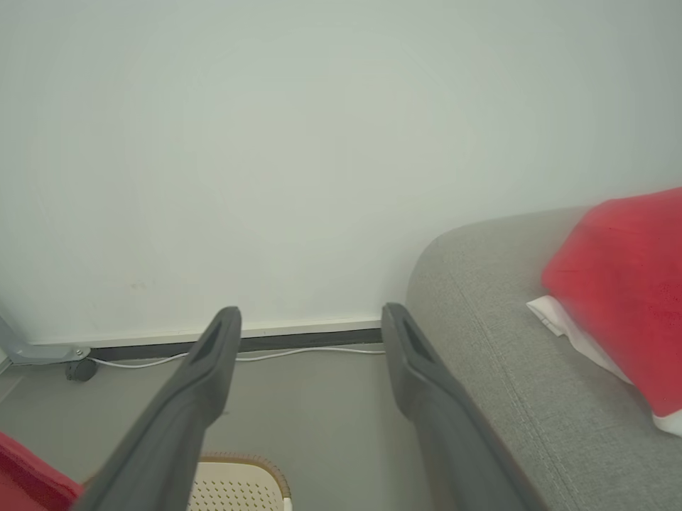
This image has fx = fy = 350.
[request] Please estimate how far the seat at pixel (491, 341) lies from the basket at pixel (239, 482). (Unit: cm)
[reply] approx. 38.7 cm
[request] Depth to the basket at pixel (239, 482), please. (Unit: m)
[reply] approx. 0.450 m
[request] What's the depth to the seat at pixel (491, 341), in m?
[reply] approx. 0.334 m
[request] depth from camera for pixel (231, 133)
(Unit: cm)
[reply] approx. 62.2 cm
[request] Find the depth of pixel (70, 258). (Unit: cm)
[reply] approx. 72.7 cm
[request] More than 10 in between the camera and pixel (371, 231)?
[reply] yes
